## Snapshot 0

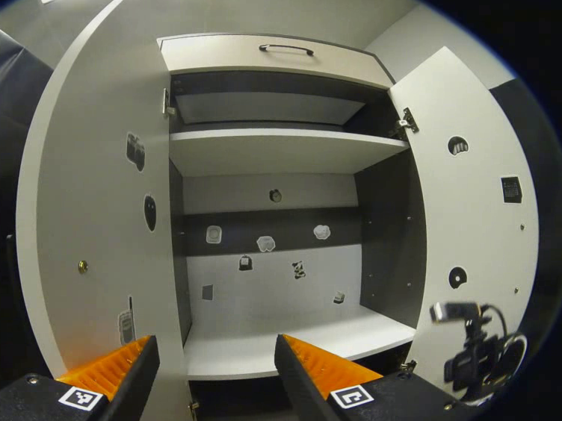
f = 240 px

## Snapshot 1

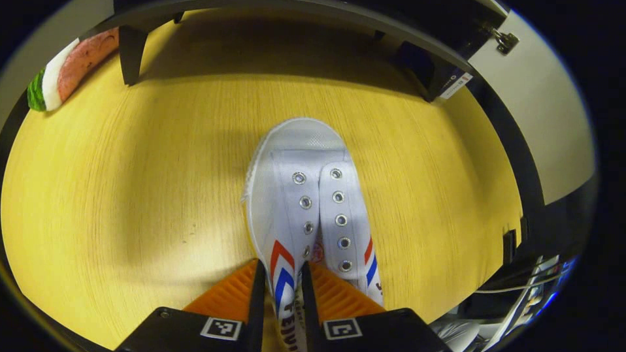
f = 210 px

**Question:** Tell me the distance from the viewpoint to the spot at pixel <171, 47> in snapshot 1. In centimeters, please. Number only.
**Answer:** 20.3

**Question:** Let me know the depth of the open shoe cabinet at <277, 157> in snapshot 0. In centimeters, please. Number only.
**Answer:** 49.3

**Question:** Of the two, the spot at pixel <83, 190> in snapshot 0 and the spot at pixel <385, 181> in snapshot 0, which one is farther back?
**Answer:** spot at pixel <385, 181> in snapshot 0

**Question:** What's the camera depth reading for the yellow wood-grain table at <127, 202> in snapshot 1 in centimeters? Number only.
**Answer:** 12.5

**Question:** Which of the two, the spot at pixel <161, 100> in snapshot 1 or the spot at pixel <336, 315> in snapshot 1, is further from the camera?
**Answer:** spot at pixel <161, 100> in snapshot 1

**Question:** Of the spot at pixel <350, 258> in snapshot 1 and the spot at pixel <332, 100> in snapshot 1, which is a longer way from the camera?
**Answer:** spot at pixel <332, 100> in snapshot 1

